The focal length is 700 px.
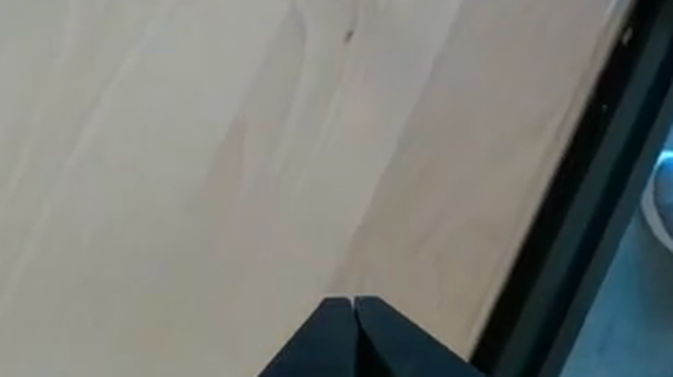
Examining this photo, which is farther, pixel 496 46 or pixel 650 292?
pixel 650 292

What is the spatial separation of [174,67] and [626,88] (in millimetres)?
141

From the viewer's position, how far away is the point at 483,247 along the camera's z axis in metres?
0.22

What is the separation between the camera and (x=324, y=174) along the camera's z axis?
0.683ft

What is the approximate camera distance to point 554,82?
223 mm

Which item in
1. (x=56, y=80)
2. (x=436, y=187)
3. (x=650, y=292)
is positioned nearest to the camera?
(x=56, y=80)

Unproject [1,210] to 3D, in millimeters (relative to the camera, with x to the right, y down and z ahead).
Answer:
(-96, 6, 190)

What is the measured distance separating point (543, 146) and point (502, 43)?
34 millimetres

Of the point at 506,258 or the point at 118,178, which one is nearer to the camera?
the point at 118,178

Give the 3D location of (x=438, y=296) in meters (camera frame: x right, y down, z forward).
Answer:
(0.031, 0.033, 0.215)

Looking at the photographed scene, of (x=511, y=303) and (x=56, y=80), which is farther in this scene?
(x=511, y=303)

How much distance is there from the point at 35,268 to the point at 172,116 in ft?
0.19

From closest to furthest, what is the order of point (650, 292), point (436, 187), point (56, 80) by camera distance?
point (56, 80), point (436, 187), point (650, 292)

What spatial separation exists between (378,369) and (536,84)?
160mm

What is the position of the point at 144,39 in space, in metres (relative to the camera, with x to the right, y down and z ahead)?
(-0.056, -0.043, 0.198)

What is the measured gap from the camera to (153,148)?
199 mm

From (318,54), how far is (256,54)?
0.73 inches

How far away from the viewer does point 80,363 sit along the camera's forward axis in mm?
194

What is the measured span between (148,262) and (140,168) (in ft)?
0.09

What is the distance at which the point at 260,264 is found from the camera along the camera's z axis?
0.20 meters

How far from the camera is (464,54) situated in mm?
217

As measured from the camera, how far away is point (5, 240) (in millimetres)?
190

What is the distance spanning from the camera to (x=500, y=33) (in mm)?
220
